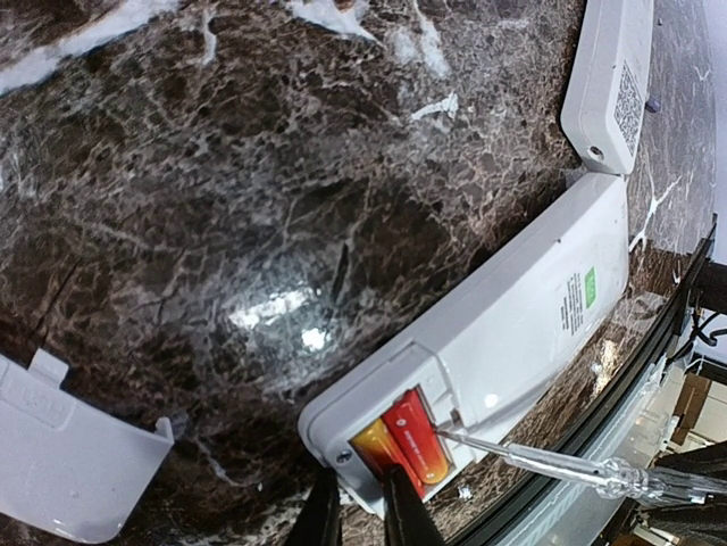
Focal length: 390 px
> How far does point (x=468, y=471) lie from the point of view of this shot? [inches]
5.5in
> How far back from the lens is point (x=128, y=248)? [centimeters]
6.1cm
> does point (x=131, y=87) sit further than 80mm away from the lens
no
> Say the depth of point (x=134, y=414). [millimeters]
67mm
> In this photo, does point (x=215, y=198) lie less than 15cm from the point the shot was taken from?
yes
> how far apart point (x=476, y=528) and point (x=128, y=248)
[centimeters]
19.9cm
